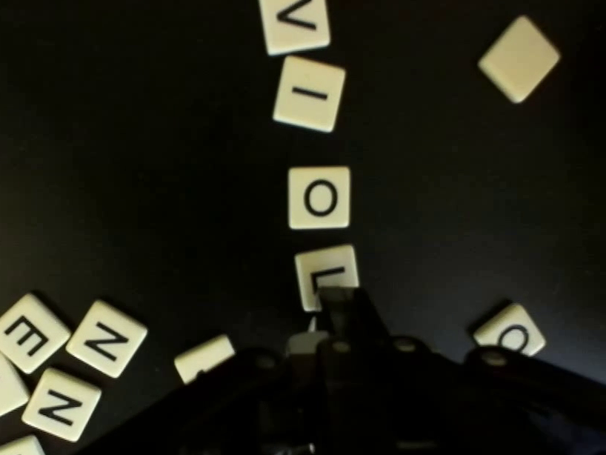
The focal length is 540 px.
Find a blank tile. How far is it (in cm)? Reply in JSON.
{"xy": [520, 59], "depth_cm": 16.6}
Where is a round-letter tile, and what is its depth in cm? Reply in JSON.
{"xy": [511, 330], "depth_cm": 18.1}
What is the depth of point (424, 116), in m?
0.167
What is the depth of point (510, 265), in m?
0.179
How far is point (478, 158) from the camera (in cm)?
17.1
